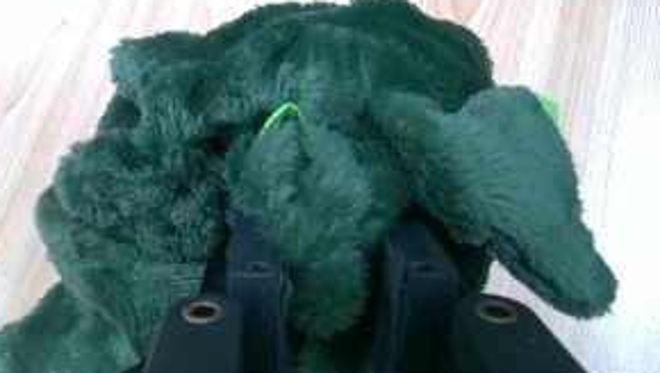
the plush toy seen at 324,217 range from camera = 8.3 cm
the point at 586,278 distance from viewpoint = 7.9 cm
measured distance the point at 219,324 to the plush toy seen at 324,217 = 2.6 cm
the point at 219,324 distance from lens = 6.6 cm
measured depth of the point at 592,201 = 24.8 cm
estimated depth of the point at 490,321 = 7.0 cm
the point at 586,121 depth (from camera) = 25.6 cm
